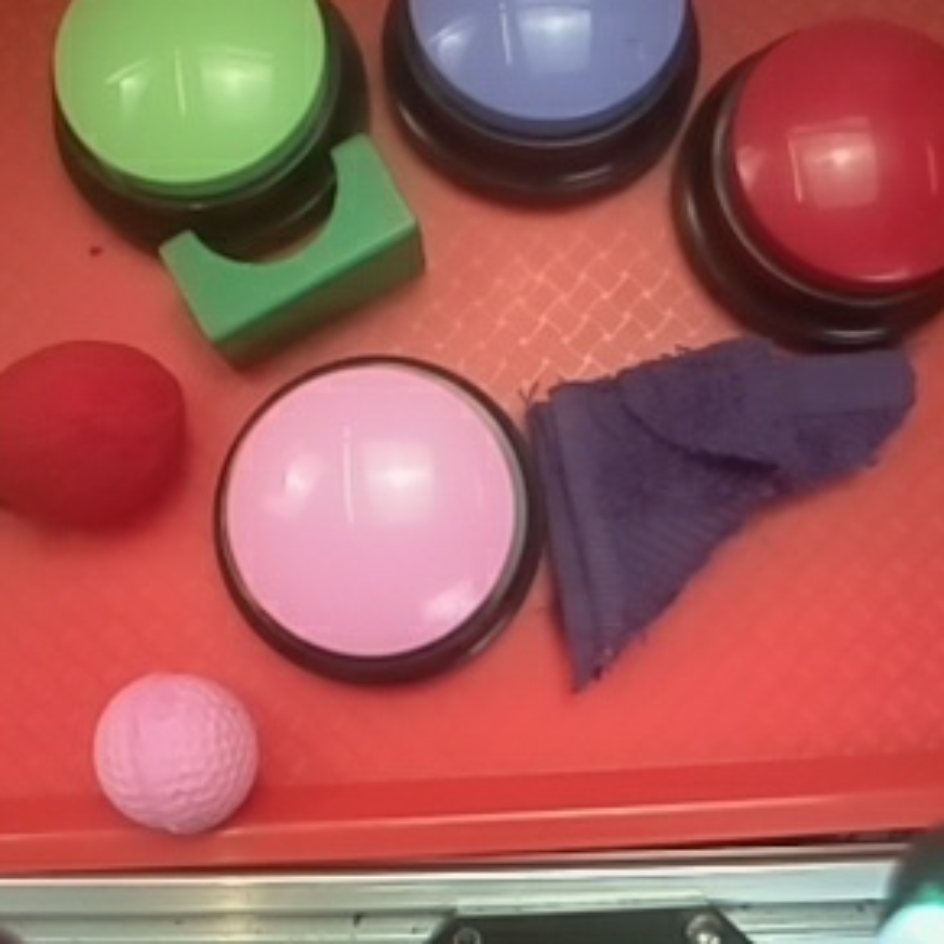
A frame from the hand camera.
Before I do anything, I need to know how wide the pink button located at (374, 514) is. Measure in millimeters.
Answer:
~78 millimeters
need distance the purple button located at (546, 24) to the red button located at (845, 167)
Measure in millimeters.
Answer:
~84 millimeters
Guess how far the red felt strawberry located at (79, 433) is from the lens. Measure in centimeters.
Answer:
~26.1 centimeters
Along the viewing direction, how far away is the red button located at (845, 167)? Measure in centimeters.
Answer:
~26.6 centimeters
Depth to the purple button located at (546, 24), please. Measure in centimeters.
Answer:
~26.8 centimeters
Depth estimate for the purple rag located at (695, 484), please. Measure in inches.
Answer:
~10.9 inches
